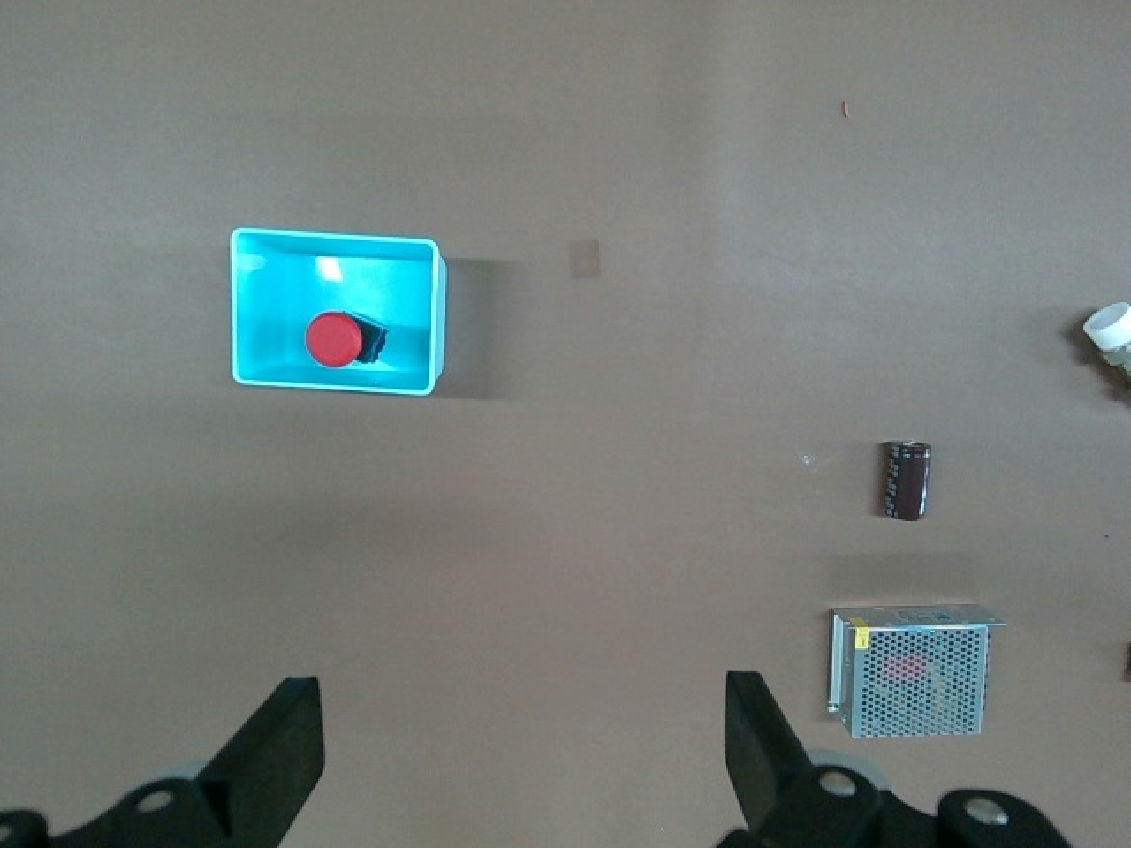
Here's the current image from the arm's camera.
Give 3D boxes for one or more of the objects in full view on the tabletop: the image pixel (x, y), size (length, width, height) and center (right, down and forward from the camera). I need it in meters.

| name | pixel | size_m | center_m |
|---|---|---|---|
| black cylindrical capacitor | [907, 463] | [0.061, 0.028, 0.027] | [0.277, 0.045, 0.554] |
| metal power supply unit | [903, 670] | [0.131, 0.105, 0.037] | [0.290, 0.206, 0.571] |

